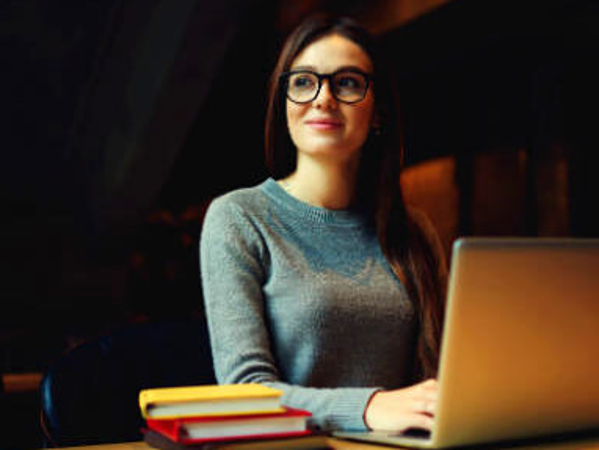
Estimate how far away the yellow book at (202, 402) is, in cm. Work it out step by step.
Opposite edges: (138, 404), (282, 396)
Real span ≈ 17.0 cm
Span in pixels = √((282 − 138)² + (404 − 396)²) = 144 px
Focal length ≈ 810 px
Distance from the camera = focal length × real span ÷ span in pixels = 810 × 17.0 ÷ 144 = 95.6 cm
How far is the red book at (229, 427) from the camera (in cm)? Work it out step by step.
Opposite edges: (148, 429), (310, 418)
Real span ≈ 19.2 cm
Span in pixels = √((310 − 148)² + (429 − 418)²) = 162 px
Distance from the camera = focal length × real span ÷ span in pixels = 810 × 19.2 ÷ 162 = 96.0 cm
